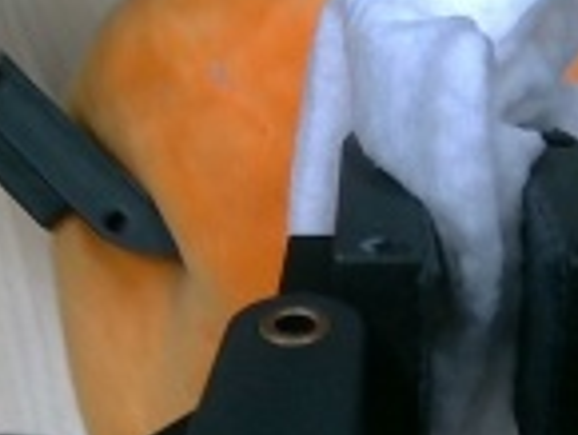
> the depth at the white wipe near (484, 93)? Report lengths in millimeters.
84mm
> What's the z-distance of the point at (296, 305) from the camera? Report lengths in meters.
0.072m
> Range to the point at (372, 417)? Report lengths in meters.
0.076m
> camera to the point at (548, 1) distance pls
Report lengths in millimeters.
91mm
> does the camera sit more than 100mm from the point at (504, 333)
No
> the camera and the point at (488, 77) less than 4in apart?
Yes
